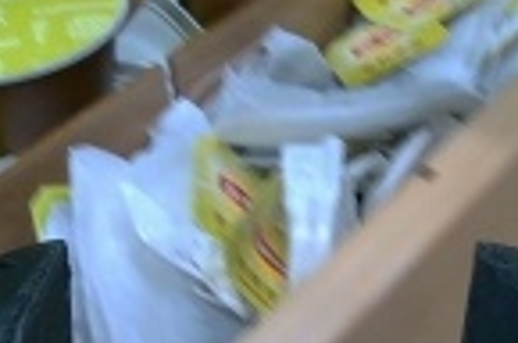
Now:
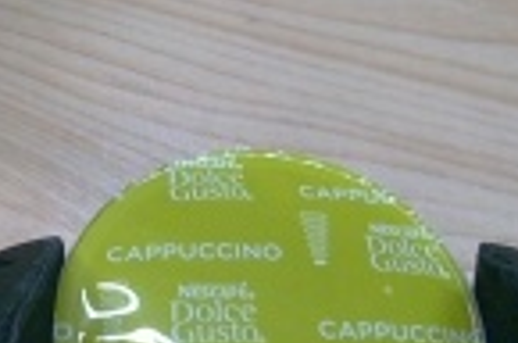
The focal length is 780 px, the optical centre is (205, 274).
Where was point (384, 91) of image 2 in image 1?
out of view
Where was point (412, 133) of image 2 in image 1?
out of view
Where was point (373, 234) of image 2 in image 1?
out of view
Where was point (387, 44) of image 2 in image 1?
out of view
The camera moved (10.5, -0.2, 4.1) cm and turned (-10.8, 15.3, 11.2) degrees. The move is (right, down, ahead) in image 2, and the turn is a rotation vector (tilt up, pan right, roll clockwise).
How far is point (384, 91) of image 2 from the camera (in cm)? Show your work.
Match in image 1: out of view, so can't triangulate
Depth by eye ≈ 17.7 cm
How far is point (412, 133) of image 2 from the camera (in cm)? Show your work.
Match in image 1: out of view, so can't triangulate
Depth by eye ≈ 17.1 cm
